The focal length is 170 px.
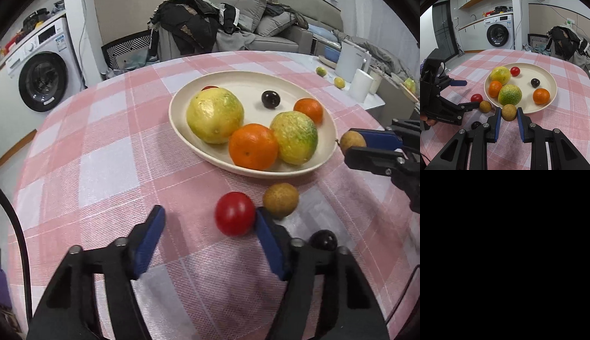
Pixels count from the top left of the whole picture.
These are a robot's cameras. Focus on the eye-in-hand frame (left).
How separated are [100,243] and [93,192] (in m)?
0.064

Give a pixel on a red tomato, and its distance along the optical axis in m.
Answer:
(234,214), 0.117 m

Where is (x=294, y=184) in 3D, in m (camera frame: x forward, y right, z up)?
(0.168, 0.092, -0.016)

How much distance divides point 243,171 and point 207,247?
0.237 feet

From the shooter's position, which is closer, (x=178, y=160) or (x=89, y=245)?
(x=89, y=245)

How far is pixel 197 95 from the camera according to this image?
16.4 cm

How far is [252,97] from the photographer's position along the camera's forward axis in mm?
258

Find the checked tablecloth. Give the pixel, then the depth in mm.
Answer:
(108, 162), 190 mm

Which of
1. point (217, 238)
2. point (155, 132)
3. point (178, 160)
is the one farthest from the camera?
point (155, 132)

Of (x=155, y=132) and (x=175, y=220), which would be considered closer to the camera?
(x=175, y=220)

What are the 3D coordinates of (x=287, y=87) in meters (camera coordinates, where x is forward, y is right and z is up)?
(0.252, 0.137, 0.145)

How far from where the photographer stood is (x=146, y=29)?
1.368 metres

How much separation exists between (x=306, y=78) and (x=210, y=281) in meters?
0.482

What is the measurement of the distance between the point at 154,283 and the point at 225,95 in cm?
18.7

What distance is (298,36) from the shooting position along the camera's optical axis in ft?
3.994

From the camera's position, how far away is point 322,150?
177 millimetres

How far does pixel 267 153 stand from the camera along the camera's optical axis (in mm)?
144

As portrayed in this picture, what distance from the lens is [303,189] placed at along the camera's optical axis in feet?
0.537

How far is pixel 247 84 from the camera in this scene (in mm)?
275
